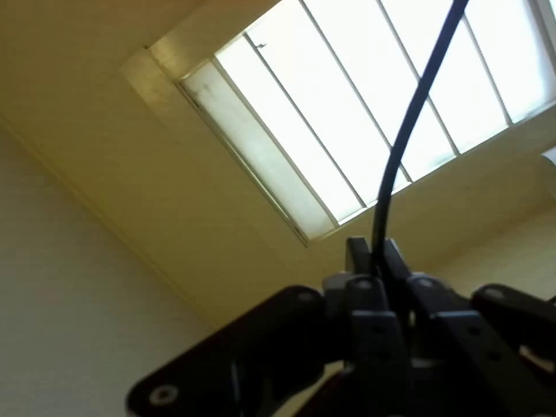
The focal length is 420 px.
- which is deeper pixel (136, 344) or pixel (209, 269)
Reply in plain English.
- Farther: pixel (209, 269)
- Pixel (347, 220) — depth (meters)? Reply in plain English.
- Around 1.92 m.
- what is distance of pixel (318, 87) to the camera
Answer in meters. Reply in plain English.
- Its depth is about 1.58 m.
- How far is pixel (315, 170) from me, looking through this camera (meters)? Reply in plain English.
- Roughly 1.81 m from the viewpoint.
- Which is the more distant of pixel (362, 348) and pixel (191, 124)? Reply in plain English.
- pixel (191, 124)
